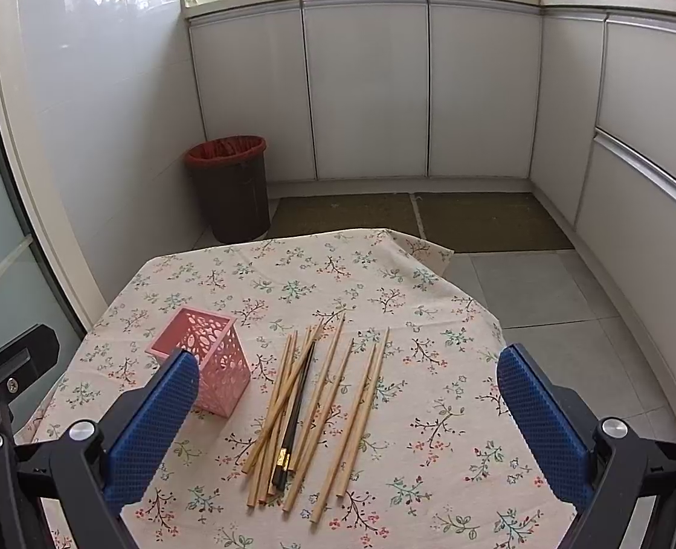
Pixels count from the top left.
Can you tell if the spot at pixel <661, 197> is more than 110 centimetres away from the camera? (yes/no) No.
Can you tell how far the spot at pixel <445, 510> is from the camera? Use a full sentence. The range from the camera to the spot at pixel <445, 510> is 11.4 inches.
